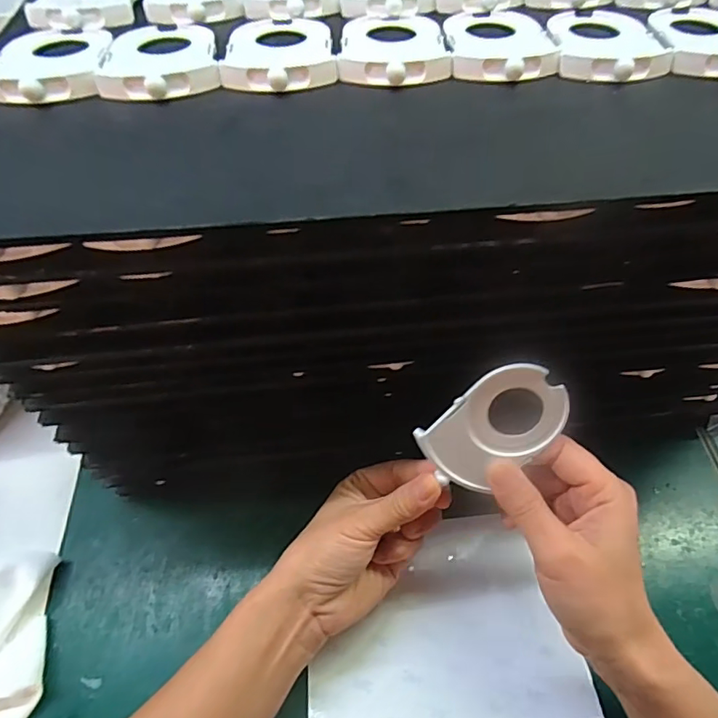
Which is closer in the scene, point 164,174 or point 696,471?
point 164,174

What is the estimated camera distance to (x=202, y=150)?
26.6 cm

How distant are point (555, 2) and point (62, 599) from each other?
502mm

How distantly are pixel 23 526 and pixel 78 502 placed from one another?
3.7 centimetres

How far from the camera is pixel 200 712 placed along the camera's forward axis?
0.870ft

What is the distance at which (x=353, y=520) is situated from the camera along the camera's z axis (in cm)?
29.5

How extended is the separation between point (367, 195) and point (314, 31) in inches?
6.18

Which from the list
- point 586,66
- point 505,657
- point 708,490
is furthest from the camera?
point 708,490

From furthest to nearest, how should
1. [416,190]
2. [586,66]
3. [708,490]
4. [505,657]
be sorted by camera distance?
[708,490] > [505,657] > [586,66] > [416,190]

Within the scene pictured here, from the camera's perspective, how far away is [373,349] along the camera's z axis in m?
0.306

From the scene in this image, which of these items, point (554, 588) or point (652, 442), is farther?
point (652, 442)

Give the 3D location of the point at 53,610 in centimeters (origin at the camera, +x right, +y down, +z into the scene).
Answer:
(-20.3, 17.0, 35.8)

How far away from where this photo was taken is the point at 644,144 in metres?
0.243

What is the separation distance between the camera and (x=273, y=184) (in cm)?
24.2

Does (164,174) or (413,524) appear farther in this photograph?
(413,524)

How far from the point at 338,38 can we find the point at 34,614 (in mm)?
402

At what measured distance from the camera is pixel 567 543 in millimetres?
249

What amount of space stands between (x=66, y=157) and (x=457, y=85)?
19.4 cm

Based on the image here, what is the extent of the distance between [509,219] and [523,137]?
46 millimetres

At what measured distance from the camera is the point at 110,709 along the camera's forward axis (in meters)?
0.320

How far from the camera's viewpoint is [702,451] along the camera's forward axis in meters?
0.392

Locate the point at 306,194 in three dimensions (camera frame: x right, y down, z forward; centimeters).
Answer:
(-2.1, -6.8, 23.4)

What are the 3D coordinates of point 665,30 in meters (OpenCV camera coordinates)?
(0.178, -0.188, 0.307)
